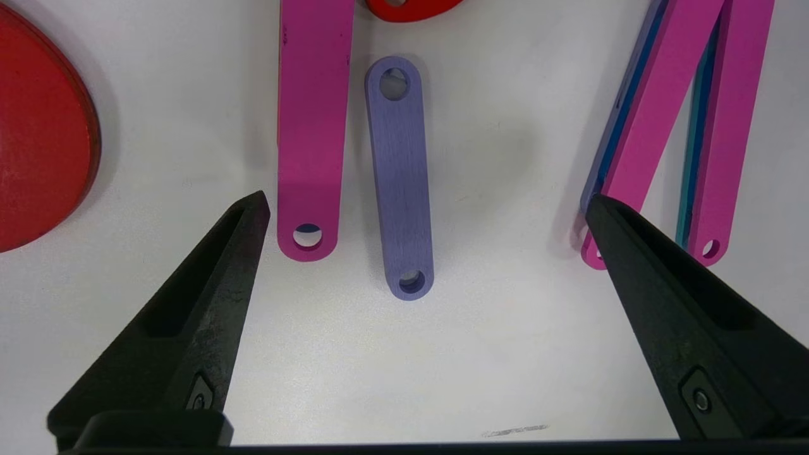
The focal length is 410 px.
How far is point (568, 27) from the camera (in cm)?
14.5
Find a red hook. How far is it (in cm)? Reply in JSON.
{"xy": [38, 151], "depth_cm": 11.0}
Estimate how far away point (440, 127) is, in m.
0.145
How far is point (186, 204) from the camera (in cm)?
13.1
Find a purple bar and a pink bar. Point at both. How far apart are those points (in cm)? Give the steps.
Purple bar: pixel (399, 177), depth ~ 14.0 cm
Pink bar: pixel (313, 127), depth ~ 12.2 cm
Gap across the image ~ 2.9 cm
Depth gap = 14.0 - 12.2 = 1.8 cm
Straight-line distance = sqrt(gap across the image**2 + depth gap**2) = sqrt(2.9**2 + 1.8**2) = 3.4 cm
